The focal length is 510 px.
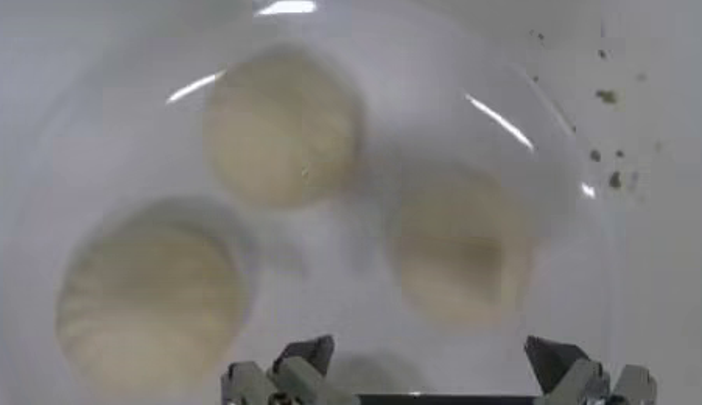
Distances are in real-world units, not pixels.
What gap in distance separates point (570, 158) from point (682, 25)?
13.4cm

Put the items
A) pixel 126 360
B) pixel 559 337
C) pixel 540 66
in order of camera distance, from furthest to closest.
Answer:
1. pixel 540 66
2. pixel 559 337
3. pixel 126 360

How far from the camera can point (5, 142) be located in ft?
0.939

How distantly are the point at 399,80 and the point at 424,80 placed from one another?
0.047 feet

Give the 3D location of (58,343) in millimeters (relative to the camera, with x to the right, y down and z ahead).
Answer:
(-142, 69, 262)

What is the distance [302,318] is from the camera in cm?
27.9

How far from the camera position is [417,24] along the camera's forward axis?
288 millimetres

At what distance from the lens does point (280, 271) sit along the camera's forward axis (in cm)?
28.2

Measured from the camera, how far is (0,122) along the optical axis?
0.288 metres

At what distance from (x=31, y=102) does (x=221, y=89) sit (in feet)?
0.326

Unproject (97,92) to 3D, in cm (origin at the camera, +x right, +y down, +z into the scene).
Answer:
(-12.5, -5.4, 27.1)

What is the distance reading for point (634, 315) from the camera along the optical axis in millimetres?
292

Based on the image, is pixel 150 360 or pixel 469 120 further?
pixel 469 120

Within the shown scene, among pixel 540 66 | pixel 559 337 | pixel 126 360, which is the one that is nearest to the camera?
pixel 126 360

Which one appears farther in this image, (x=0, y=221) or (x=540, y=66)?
(x=540, y=66)

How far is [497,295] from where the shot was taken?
0.945 feet

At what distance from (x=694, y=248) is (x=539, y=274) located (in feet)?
0.360

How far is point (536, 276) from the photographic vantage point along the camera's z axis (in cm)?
29.0

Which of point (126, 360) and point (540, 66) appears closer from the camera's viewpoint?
point (126, 360)

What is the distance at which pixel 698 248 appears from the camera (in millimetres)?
302

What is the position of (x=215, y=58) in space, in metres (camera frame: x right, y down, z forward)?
(-0.071, -0.076, 0.284)

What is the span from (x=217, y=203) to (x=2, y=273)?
4.01 inches

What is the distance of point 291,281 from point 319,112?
0.095m
